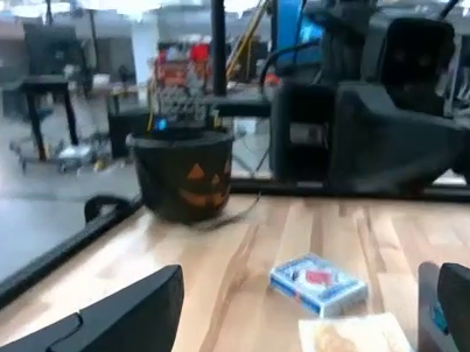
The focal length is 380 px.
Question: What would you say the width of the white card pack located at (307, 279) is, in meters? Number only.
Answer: 0.094

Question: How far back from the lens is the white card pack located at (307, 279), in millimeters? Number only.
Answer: 424

